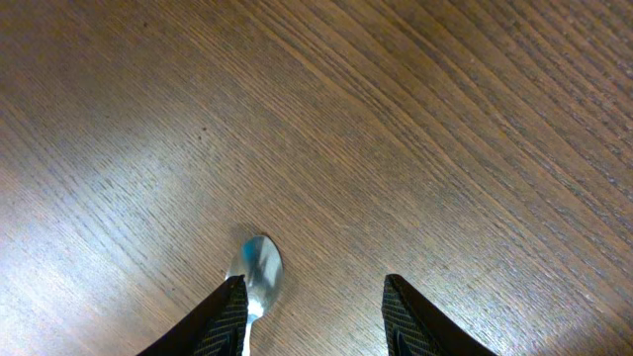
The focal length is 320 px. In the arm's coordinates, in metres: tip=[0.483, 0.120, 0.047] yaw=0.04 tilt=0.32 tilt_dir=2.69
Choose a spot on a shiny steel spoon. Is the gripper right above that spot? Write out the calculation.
Shiny steel spoon: pixel (255, 263)
Spot straight below the gripper: (349, 220)
Error right in the picture ≈ -0.046 m
Error up in the picture ≈ -0.028 m
Picture right, in the arm's axes = (cos(yaw), sin(yaw)) = (cos(0.04), sin(0.04)) = (0.999, 0.040)
Picture up, in the arm's axes = (-sin(yaw), cos(yaw)) = (-0.040, 0.999)
Move = error right · picture right + error up · picture up = -0.046 · (0.999, 0.040) + (-0.028) · (-0.040, 0.999) = (-0.045, -0.030) m
Goal = tip + move = (0.483, 0.120) + (-0.045, -0.030) = (0.438, 0.090) m
Length of the move = √((-0.045)² + (-0.030)²) = 0.054 m
Lined up (within 0.02 m)? 0.054 ≥ 0.02, so no
